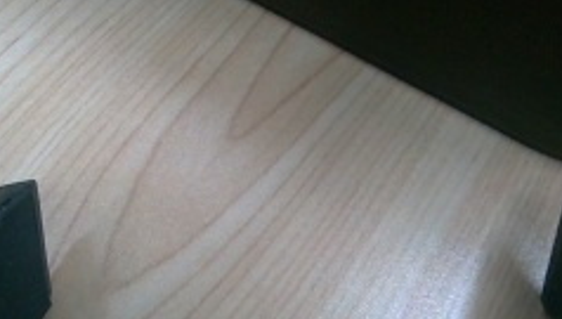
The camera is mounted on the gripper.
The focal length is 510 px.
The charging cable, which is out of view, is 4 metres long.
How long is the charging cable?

The charging cable is 4 metres long.

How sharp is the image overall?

Slightly soft and grainy

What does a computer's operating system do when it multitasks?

It shares the processor's time among several running programs.

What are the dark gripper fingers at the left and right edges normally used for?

They are used for grasping and holding objects.

Which one's nearer, the surface at <138, 53> or the surface at <171, 289>?

the surface at <171, 289>

What's the z-distance of the spot seen at <515, 34> from the camera? (Unit: mm)

~93 millimetres

Work out how far the surface at <459, 147> is from the camera's viewpoint. (Unit: mm)

~112 millimetres

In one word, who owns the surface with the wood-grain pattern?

Unknown

